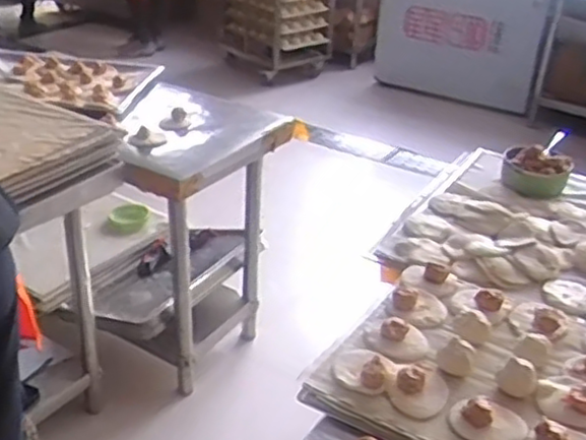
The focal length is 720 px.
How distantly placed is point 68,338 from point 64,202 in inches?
23.31

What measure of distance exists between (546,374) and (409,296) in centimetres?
24.5

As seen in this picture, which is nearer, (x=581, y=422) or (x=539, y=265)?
(x=581, y=422)

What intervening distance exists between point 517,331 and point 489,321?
5.0cm

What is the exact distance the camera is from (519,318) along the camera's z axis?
1185 millimetres

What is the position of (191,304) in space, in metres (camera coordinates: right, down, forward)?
(-0.287, 0.238, 2.030)

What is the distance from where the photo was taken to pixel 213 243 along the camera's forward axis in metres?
2.446

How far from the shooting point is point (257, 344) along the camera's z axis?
7.387 ft

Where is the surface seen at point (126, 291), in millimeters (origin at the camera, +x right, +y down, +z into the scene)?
(-548, 234, 2357)

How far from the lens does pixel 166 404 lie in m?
2.105

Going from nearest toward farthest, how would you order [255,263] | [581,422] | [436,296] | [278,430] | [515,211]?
[581,422] < [436,296] < [515,211] < [278,430] < [255,263]

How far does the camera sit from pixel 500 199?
153.3cm

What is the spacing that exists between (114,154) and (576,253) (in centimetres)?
103.6

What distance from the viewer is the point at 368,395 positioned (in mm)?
1019

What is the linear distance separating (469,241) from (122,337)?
1089 mm

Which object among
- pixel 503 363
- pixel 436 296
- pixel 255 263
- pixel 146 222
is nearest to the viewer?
pixel 503 363

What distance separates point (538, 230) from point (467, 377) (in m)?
0.473

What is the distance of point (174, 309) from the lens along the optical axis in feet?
6.706

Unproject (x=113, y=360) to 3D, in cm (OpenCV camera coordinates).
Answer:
(-51.9, 40.4, 206.1)

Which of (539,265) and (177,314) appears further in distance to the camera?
(177,314)

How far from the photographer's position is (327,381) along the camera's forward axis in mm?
1049

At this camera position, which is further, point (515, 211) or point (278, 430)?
point (278, 430)

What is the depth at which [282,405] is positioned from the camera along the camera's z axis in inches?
80.01
